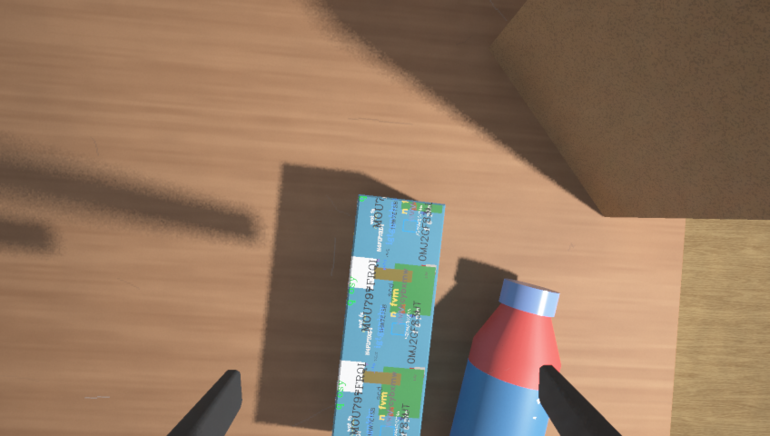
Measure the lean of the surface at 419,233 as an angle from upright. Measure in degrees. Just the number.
90
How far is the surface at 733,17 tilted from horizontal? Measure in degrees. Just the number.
90
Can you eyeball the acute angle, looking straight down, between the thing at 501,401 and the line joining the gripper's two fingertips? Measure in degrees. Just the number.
75
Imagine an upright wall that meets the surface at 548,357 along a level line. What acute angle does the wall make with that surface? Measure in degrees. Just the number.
56
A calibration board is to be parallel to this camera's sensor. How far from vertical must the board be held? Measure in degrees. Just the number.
86
